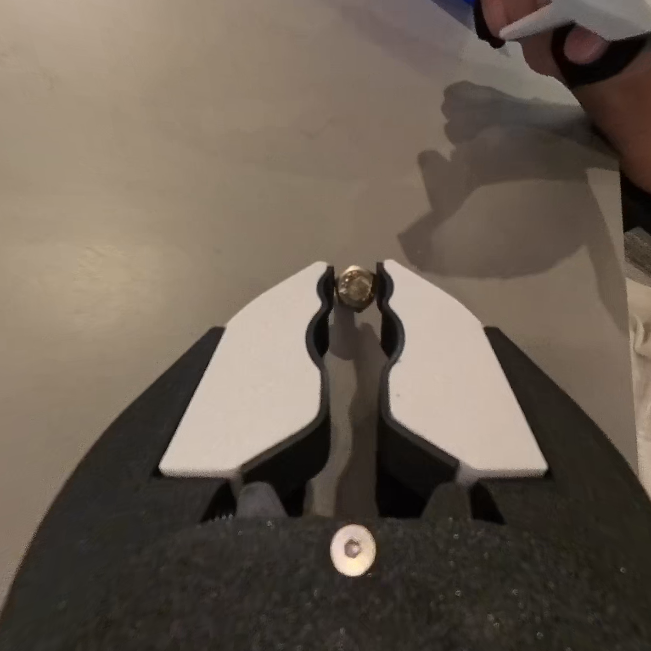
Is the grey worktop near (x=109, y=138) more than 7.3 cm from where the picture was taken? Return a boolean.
true
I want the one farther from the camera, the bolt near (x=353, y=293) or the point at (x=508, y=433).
The farther one is the bolt near (x=353, y=293).
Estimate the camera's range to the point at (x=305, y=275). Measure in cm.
Approximately 11.6 cm.
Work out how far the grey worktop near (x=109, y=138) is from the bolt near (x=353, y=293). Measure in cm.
Just about 12.0 cm.
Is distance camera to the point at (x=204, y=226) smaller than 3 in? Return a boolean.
false
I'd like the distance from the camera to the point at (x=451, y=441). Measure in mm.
67 mm from the camera.
